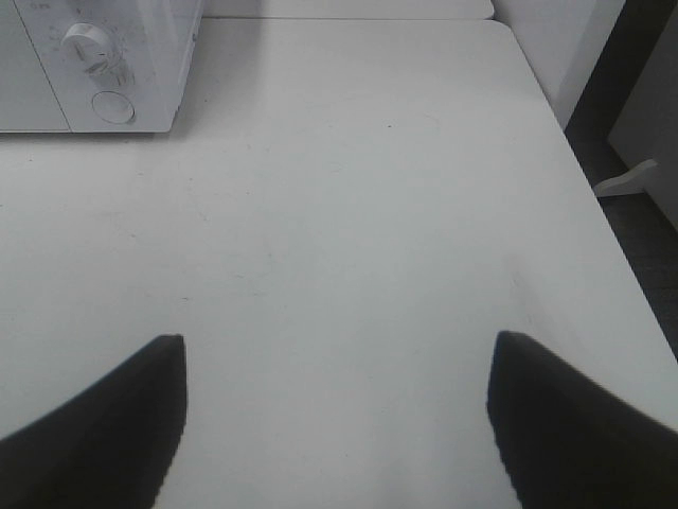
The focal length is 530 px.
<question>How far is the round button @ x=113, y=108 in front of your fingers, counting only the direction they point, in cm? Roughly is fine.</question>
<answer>About 40 cm.</answer>
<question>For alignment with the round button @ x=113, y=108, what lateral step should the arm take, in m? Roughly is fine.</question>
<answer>Just about 0.20 m left.</answer>
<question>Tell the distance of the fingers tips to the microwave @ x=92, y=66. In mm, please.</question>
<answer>The fingertips are 407 mm from the microwave @ x=92, y=66.</answer>
